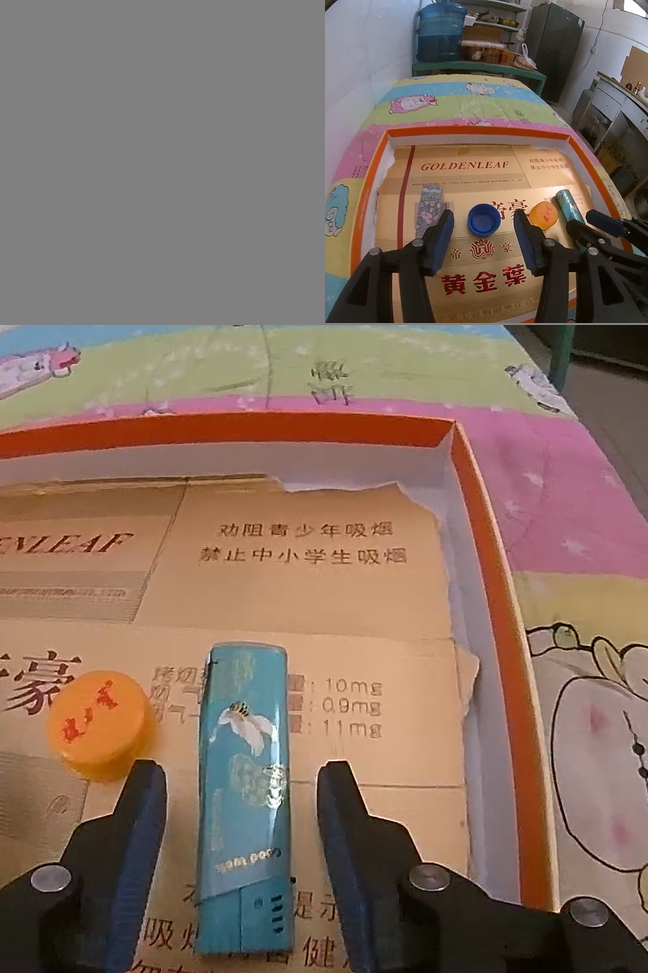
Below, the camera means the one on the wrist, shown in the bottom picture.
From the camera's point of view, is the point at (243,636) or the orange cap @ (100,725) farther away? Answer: point at (243,636)
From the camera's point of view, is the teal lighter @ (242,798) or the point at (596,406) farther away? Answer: point at (596,406)
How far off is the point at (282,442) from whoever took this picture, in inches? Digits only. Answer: 8.0
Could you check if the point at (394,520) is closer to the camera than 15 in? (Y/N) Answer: Y
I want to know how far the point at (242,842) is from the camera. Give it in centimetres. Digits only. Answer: 11.7
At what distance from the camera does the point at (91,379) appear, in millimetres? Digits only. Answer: 299
